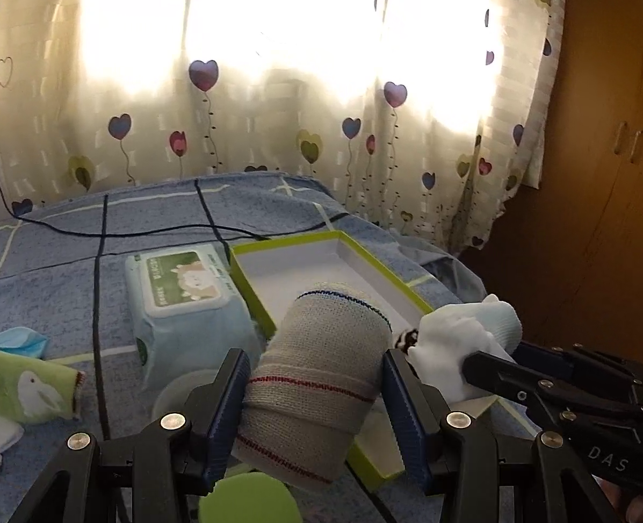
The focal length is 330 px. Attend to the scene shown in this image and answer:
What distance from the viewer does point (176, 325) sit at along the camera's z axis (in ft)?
0.684

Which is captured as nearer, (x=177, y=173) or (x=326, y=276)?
(x=326, y=276)

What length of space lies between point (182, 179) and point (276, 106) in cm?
23.1

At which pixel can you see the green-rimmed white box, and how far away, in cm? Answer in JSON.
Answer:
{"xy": [330, 262], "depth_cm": 42.3}

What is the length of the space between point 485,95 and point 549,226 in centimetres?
42.1

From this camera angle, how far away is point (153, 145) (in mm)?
513

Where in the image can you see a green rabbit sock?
(19, 388)

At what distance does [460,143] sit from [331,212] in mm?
539

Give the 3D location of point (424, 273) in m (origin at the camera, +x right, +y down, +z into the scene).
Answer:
(0.140, 0.015, 0.434)

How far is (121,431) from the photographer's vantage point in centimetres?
18.7

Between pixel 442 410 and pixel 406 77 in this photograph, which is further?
pixel 406 77

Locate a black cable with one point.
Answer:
(126, 233)

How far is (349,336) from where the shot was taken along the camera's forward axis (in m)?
0.111

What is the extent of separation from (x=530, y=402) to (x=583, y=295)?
89.9cm

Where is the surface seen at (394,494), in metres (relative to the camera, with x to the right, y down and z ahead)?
(0.054, 0.165, 0.188)

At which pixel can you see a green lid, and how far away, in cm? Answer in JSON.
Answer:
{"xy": [252, 520], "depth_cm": 11.8}

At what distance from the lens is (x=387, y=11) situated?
58.0 centimetres

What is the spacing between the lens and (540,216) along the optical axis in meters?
0.835

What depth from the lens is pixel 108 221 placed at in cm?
42.2

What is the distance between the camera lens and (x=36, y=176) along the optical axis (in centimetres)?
40.3

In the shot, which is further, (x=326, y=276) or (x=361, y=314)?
(x=326, y=276)

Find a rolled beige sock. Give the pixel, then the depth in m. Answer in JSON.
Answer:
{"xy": [319, 375], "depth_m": 0.100}
